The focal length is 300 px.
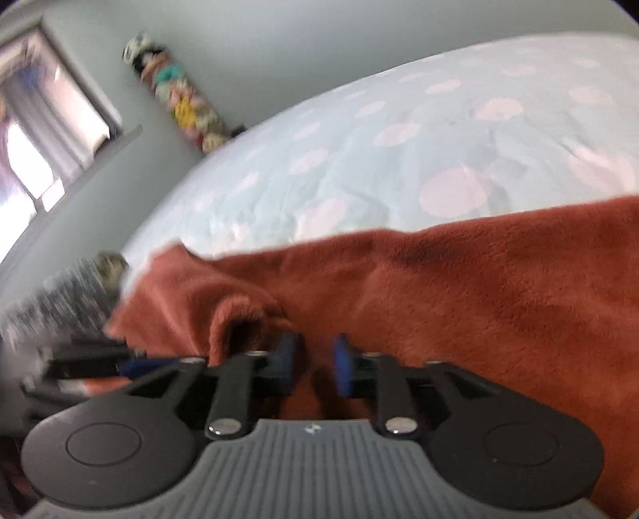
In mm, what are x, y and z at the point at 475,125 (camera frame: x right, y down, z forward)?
(205, -193, 323)

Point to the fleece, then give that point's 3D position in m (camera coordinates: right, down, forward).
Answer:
(479,304), at (0.088, 0.018, 0.148)

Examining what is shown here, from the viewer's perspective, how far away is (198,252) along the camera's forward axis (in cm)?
48.5

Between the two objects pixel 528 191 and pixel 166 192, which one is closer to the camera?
pixel 528 191

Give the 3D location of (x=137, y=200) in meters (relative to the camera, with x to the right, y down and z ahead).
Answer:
(-1.181, -0.459, 1.649)

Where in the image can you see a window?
[44,136]

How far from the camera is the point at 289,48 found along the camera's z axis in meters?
1.38

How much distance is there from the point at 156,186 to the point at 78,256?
725mm

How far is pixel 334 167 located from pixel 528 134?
0.914 ft

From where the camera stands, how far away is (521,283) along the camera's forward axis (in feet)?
0.46

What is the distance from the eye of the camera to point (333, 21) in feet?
3.84

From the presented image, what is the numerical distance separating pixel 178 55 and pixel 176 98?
1.159ft

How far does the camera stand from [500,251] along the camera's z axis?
0.15m

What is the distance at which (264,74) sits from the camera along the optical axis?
1563 millimetres

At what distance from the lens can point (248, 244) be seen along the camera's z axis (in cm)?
40.2

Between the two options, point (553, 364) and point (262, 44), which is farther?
point (262, 44)

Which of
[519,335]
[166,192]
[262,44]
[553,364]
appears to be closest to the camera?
[553,364]

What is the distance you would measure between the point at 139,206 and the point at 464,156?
1.93 meters

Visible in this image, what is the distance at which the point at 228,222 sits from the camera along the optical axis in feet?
1.64
